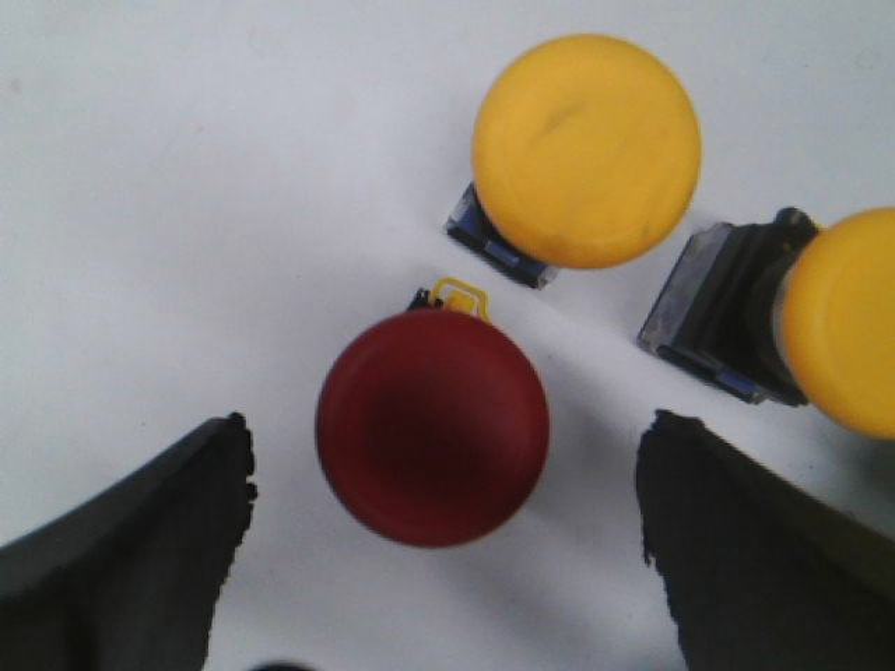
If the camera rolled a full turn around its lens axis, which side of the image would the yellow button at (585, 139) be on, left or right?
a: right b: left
a
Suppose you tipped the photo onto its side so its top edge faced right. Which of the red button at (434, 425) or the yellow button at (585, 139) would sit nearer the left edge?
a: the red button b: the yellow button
a
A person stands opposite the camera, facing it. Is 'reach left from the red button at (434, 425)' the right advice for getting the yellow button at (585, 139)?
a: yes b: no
a
